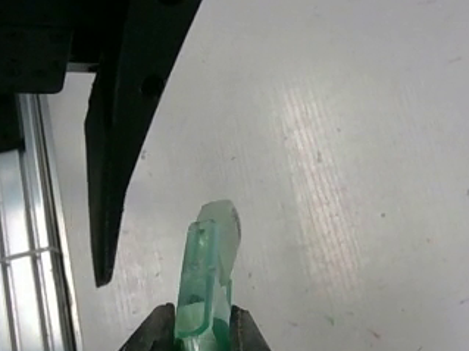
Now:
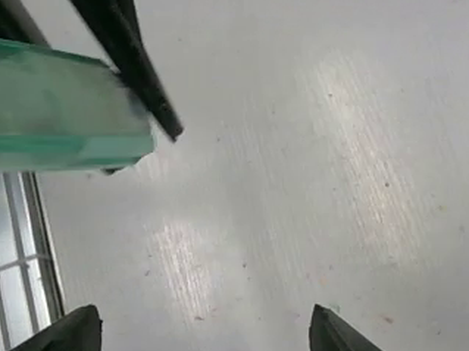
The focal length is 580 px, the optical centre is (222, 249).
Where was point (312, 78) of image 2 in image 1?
[323, 112]
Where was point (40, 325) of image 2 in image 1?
[47, 314]
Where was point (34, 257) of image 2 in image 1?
[46, 250]
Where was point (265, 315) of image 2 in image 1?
[265, 322]
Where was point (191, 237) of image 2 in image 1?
hidden
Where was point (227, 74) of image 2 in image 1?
[245, 98]
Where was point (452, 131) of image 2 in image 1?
[442, 174]
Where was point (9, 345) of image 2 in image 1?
[15, 331]
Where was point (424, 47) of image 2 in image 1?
[423, 98]
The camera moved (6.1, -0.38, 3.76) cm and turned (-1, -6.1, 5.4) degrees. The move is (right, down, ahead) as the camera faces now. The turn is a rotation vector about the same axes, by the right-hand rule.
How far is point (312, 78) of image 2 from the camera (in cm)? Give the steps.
In image 1: (323, 112)
Lens distortion: small
With the camera's turn undone = (323, 112) rotated by (1, 6.1, -5.4) degrees = (374, 86)
Parallax in x = 374 - 312 = 62 px
Pixels from centre = 374 - 222 = 152 px
Depth = (focal length · move right - pixels from centre · move ahead) / parallax = (580 · 6.1 - 152 · 3.76) / 62 = (3538 - 571.52) / 62 = 2966.48 / 62 = 47.8 cm
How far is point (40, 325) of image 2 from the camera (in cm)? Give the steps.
In image 1: (47, 314)
Lens distortion: small
With the camera's turn undone = (47, 314) rotated by (1, 6.1, -5.4) degrees = (119, 315)
Parallax in x = 119 - 40 = 79 px
Pixels from centre = 119 - 222 = -103 px
Depth = (focal length · move right - pixels from centre · move ahead) / parallax = (580 · 6.1 - (-103) · 3.76) / 79 = (3538 - (-387.28)) / 79 = 3925.28 / 79 = 49.7 cm
